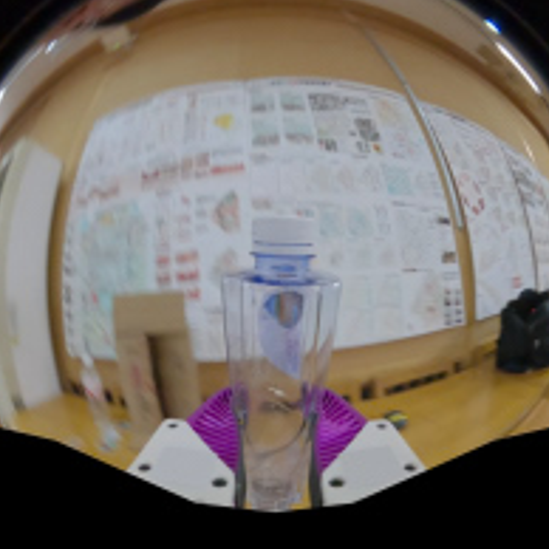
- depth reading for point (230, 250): 78.8 centimeters
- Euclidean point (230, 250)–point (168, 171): 41.0 centimeters
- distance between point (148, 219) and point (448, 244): 116.2 centimeters
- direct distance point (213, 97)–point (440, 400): 144.9 centimeters
